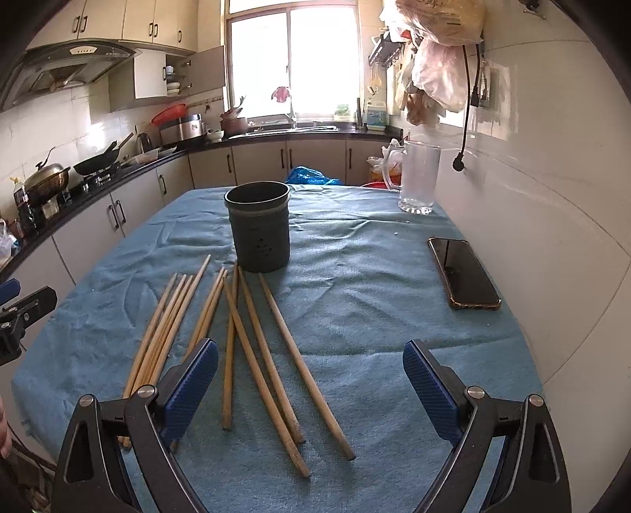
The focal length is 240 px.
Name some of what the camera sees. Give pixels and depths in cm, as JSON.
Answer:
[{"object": "phone", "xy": [463, 272], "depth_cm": 29.6}, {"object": "dark holder cup", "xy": [258, 227], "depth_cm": 27.8}, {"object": "chopsticks", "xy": [249, 351], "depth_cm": 21.1}]

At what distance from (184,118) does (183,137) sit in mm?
145

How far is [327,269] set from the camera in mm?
324

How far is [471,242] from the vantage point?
565 mm

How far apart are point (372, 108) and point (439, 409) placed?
76.49 inches

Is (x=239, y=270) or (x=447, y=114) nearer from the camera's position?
(x=239, y=270)

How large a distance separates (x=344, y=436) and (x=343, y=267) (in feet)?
0.72

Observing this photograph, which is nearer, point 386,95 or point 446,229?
point 446,229

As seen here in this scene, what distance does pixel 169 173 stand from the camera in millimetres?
1270

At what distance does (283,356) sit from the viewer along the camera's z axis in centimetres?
21.7

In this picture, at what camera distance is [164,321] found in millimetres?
244

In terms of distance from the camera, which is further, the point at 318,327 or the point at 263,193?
the point at 263,193

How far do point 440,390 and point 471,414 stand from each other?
0.057 feet

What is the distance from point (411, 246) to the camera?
369 mm

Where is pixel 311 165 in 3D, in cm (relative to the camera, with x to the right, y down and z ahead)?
(0.7, -67.1, 141.9)

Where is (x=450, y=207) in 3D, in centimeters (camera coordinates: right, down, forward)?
(46.9, -22.0, 69.8)

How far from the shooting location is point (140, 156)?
3.681ft

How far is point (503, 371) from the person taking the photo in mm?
176
